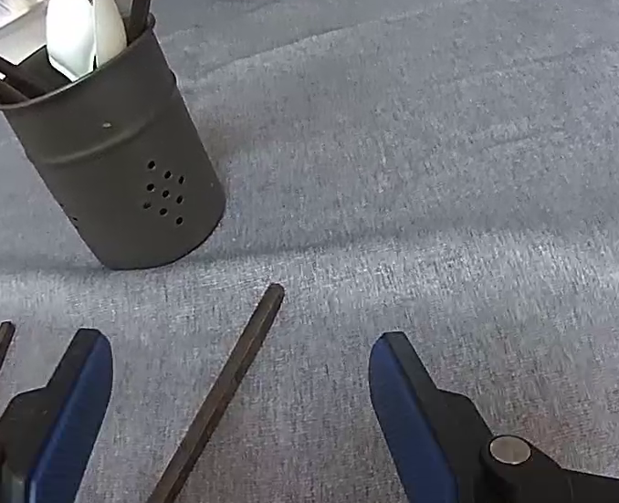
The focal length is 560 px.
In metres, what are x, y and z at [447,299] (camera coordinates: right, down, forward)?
(0.051, 0.018, 0.203)

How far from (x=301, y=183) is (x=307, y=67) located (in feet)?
0.40

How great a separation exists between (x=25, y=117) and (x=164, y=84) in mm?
60

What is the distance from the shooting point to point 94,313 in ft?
0.80

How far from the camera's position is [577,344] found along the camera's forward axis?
0.17 meters

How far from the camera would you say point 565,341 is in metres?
0.18

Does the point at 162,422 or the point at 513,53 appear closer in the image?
the point at 162,422

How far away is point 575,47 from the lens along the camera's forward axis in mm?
293

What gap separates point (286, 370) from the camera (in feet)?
0.66

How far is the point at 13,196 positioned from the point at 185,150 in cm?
18.1

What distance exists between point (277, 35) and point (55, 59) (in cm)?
21.8

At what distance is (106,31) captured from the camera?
18.7 cm

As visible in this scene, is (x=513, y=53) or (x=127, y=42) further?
(x=513, y=53)

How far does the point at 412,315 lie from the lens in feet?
0.67

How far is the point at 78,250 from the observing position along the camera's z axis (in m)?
0.28

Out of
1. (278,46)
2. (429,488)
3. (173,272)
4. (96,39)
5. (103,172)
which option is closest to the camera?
(429,488)

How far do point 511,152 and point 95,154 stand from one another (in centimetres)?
18.5

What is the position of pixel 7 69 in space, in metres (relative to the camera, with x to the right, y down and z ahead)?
(-0.129, -0.077, 0.207)

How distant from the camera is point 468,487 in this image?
3.07 inches

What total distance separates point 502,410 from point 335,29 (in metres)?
0.31

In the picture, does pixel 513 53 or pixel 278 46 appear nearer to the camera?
pixel 513 53

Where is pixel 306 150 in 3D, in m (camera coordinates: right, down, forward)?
(-0.001, -0.053, 0.292)

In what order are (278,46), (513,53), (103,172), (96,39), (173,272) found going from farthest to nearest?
(278,46) → (513,53) → (173,272) → (103,172) → (96,39)
